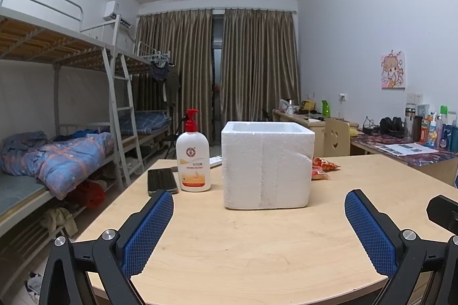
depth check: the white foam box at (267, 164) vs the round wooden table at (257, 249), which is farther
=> white foam box
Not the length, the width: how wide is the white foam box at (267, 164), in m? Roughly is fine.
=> 0.17
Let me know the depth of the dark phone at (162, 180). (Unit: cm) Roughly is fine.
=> 49
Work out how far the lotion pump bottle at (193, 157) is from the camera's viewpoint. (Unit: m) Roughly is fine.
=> 0.45
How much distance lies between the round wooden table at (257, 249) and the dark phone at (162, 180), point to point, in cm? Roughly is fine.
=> 33
